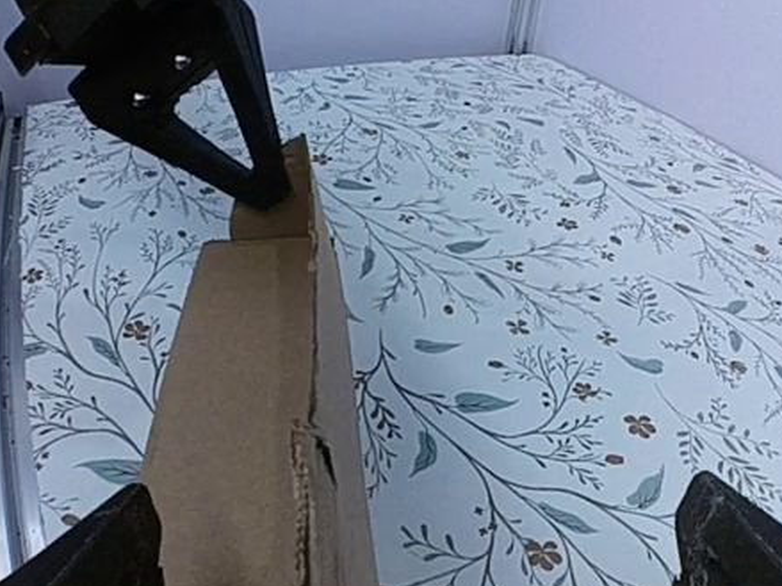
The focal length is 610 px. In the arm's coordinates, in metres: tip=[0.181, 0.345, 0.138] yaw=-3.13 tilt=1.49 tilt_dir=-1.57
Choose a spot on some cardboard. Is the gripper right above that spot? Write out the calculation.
Cardboard: at (252, 471)
Going straight down, the gripper lands: below the picture
Error right in the picture: about -0.036 m
Error up in the picture: about 0.028 m
Picture right, in the arm's axes = (cos(yaw), sin(yaw)) = (cos(-3.13), sin(-3.13)) = (-1.000, -0.012)
Picture up, in the arm's axes = (-sin(yaw), cos(yaw)) = (0.012, -1.000)
Move = error right * picture right + error up * picture up = -0.036 * (-1.000, -0.012) + 0.028 * (0.012, -1.000) = (0.036, -0.028) m
Target = tip + move = (0.181, 0.345) + (0.036, -0.028) = (0.217, 0.317) m
Distance to move = sqrt(0.036^2 + (-0.028)^2) = 0.046 m
Lined up (within 0.02 m)? 0.046 >= 0.02, so no
